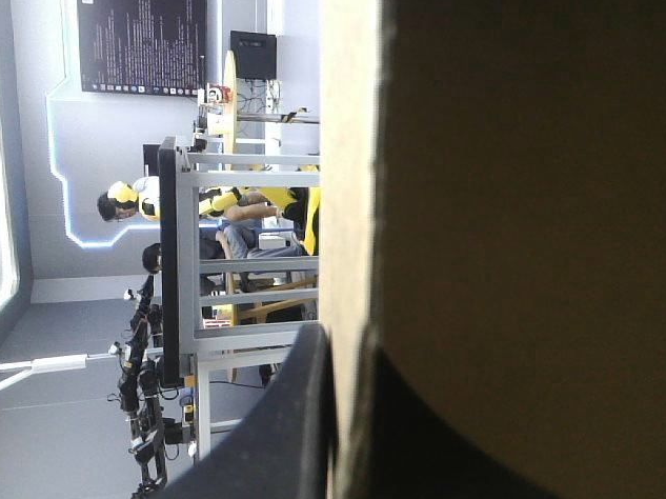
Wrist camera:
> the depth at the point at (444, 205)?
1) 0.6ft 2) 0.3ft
2
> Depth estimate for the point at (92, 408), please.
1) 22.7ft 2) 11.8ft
2
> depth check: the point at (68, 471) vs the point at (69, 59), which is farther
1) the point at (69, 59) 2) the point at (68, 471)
1
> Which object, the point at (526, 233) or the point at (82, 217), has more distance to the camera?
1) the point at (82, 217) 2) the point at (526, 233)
1
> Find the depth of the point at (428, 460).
0.2ft
